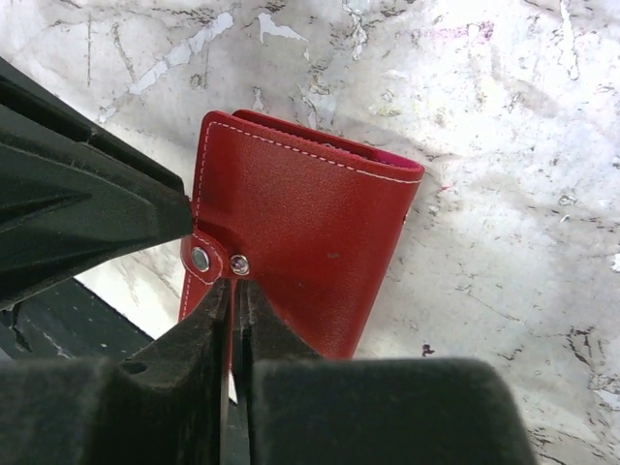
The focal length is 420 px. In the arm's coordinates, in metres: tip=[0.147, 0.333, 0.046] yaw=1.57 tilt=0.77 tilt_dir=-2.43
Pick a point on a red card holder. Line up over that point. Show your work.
Red card holder: pixel (301, 194)
Where the gripper would land: (253, 275)
Gap right in the image: about 0.018 m
Gap up in the image: about 0.033 m
Image right, in the arm's axes = (cos(yaw), sin(yaw)) = (cos(1.57), sin(1.57)) = (0.001, 1.000)
Image up, in the arm's axes = (-sin(yaw), cos(yaw)) = (-1.000, 0.001)
Move = gap right * image right + gap up * image up = 0.018 * (0.001, 1.000) + 0.033 * (-1.000, 0.001) = (-0.033, 0.018) m
New position = tip + move = (0.147, 0.333) + (-0.033, 0.018) = (0.114, 0.351) m
Length of the move = sqrt((-0.033)^2 + 0.018^2) = 0.038 m
Already lined up (within 0.02 m)? 0.038 >= 0.02, so no
